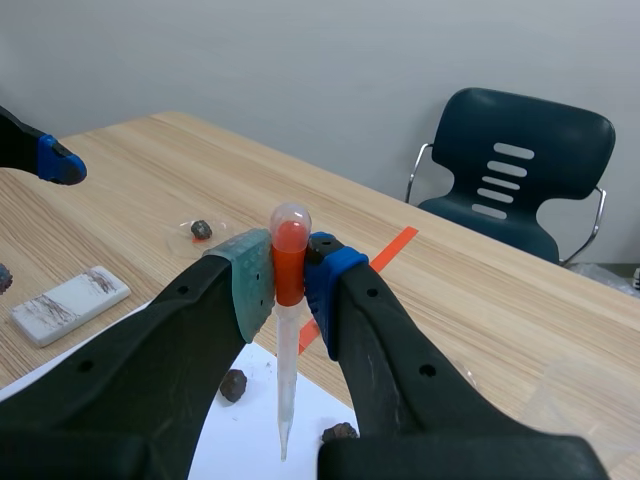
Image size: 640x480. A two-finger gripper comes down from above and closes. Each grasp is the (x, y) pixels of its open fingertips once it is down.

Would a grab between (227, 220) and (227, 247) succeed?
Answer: No

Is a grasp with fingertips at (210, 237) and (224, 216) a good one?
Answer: No

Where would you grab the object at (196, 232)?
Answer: [[182, 236], [221, 233]]

